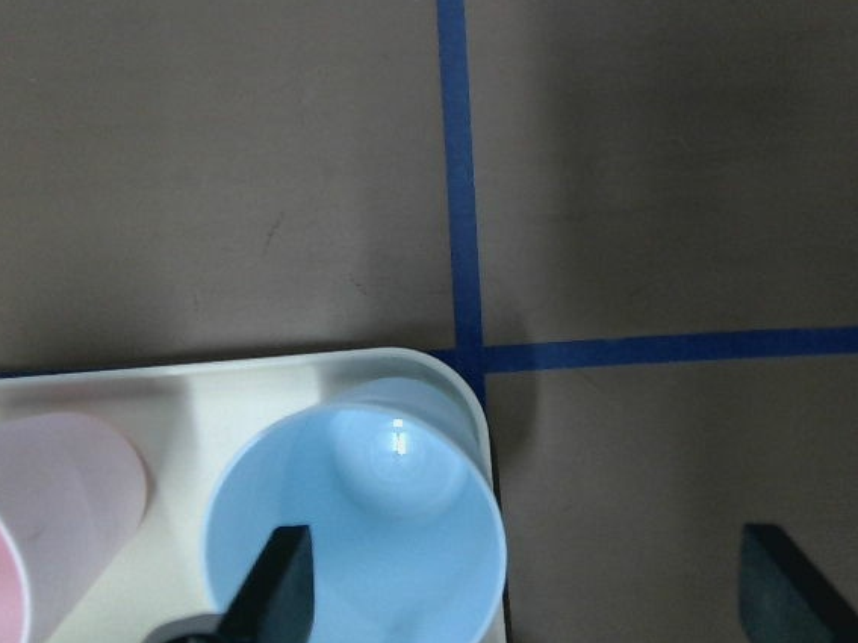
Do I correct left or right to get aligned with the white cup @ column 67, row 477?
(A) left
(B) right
(A)
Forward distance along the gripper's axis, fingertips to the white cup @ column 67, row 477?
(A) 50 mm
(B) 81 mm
(A)
